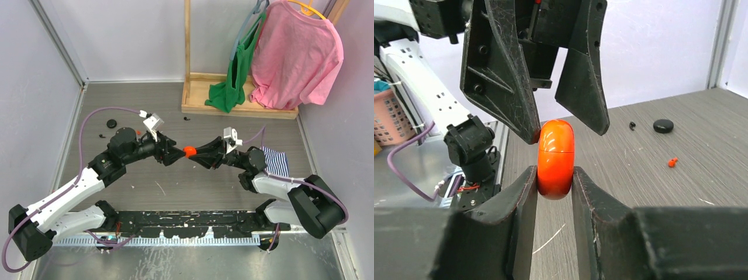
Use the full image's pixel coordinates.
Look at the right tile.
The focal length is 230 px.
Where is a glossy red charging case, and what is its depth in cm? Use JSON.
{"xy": [555, 158], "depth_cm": 12.1}
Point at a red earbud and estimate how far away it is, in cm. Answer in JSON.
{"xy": [673, 161], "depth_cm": 46.9}
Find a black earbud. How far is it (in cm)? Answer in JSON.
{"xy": [631, 124], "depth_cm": 62.7}
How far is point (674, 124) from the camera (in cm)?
60.6
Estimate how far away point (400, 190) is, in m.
0.554
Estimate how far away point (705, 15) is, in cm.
67.9
